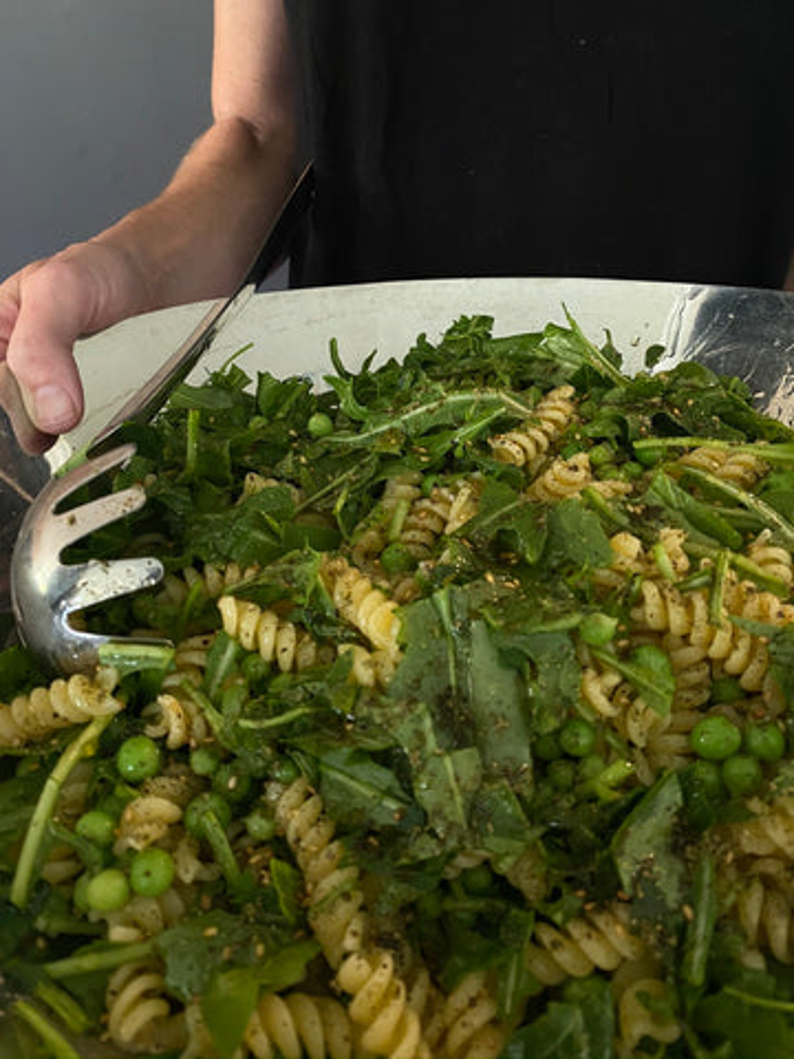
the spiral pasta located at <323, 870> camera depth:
37.7 cm.
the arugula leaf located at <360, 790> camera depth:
38.1 cm.
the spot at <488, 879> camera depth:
37.6 cm.
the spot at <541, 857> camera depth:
37.5 cm.
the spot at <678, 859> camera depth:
36.9 cm.
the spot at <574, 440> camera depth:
49.4 cm.
